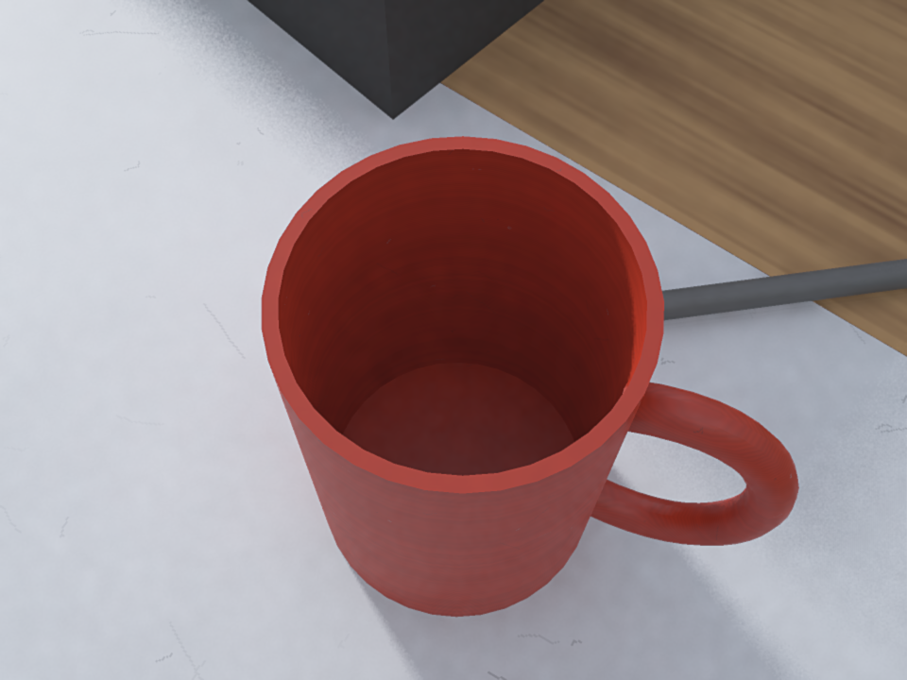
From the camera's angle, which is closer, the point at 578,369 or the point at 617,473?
the point at 578,369

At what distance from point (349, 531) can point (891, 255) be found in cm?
18.6

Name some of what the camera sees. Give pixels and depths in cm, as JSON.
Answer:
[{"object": "mug", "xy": [487, 371], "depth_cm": 28.3}]

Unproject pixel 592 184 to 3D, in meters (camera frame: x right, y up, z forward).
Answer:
(0.026, 0.029, 0.193)

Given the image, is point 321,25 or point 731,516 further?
point 321,25

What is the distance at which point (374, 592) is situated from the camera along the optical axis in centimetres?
26.0

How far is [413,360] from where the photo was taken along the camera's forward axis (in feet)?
0.910

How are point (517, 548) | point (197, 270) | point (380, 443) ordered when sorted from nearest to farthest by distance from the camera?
point (517, 548) < point (380, 443) < point (197, 270)

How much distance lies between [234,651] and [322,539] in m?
0.034

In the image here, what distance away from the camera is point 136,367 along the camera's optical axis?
0.287 meters

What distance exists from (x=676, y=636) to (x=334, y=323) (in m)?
0.116

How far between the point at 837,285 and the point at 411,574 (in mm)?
151

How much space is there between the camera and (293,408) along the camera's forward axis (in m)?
0.173

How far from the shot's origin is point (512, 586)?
0.237 metres

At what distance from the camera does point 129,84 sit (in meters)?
0.331

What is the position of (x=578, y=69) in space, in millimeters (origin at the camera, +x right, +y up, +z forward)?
(41, 88, 335)

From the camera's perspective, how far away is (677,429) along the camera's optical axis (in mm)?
188

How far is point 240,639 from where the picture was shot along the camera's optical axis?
0.255 m
